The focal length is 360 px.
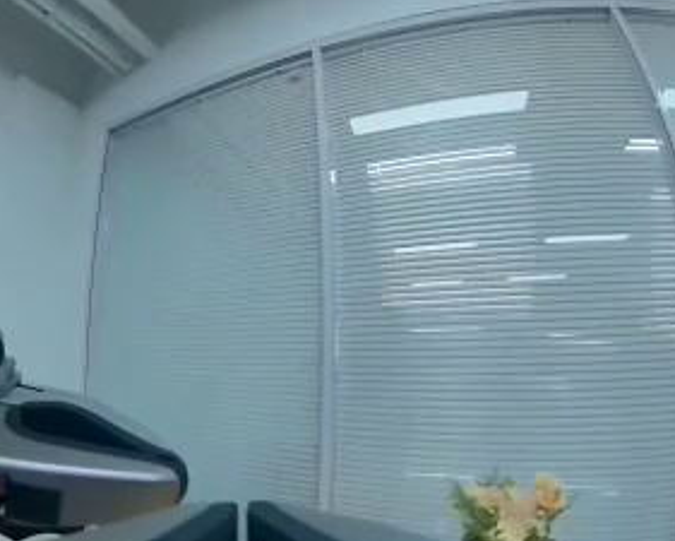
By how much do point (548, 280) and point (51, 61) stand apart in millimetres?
2351

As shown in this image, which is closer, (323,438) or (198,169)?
(323,438)

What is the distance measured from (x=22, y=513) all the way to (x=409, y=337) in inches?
38.64

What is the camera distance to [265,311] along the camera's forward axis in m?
1.103

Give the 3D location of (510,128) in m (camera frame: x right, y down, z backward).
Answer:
(0.522, -0.420, -1.075)

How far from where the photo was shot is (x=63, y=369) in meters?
1.199

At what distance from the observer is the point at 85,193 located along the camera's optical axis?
4.625ft

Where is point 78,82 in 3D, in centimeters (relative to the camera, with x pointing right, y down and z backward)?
(-134.4, -110.4, -158.5)

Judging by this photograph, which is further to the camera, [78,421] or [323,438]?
[323,438]

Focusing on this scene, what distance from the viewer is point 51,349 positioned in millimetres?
1209

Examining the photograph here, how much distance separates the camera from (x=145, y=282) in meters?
1.230

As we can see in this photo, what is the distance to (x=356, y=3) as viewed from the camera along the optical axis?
129.3 cm

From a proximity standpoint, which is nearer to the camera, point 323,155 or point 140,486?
point 140,486

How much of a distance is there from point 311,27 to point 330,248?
0.899m

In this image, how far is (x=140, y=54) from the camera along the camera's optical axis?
149.1cm

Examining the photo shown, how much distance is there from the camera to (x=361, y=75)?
1233mm

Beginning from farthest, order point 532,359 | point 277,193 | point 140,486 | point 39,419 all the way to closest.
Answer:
point 277,193 > point 532,359 > point 39,419 > point 140,486

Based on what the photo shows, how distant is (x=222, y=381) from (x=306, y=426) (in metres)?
0.309

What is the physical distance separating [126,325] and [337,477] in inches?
36.95

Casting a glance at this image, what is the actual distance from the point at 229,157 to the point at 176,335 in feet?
2.214

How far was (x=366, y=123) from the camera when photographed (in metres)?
1.187

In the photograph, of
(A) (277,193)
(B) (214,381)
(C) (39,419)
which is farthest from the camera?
(A) (277,193)

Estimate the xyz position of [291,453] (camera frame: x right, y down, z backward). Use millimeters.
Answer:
(-115, 532, -977)
